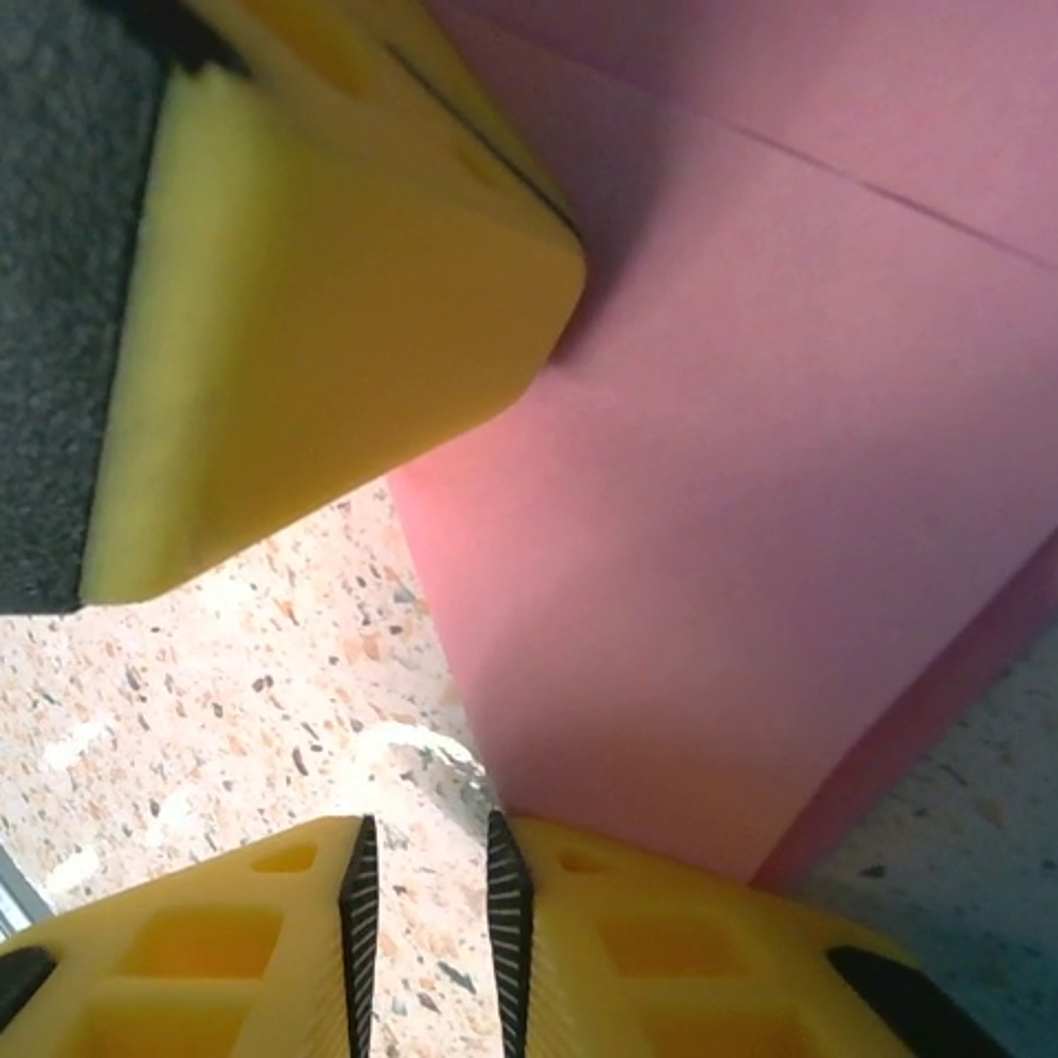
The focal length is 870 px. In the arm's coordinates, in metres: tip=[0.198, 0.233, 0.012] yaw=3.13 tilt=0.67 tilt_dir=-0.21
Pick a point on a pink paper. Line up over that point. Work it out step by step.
Pink paper: at (823, 408)
Going straight down, the gripper lands at: (476, 821)
Offset right in the image: about 0.031 m
Offset up in the image: about 0.051 m
Image right, in the arm's axes = (cos(yaw), sin(yaw)) = (cos(3.13), sin(3.13)) = (-1.000, 0.012)
Image up, in the arm's axes = (-sin(yaw), cos(yaw)) = (-0.012, -1.000)
Move = offset right * image right + offset up * image up = 0.031 * (-1.000, 0.012) + 0.051 * (-0.012, -1.000) = (-0.032, -0.051) m
New position = tip + move = (0.198, 0.233) + (-0.032, -0.051) = (0.166, 0.182) m
Distance to move = sqrt((-0.032)^2 + (-0.051)^2) = 0.060 m
Lined up already (within 0.02 m)? 0.060 >= 0.02, so no
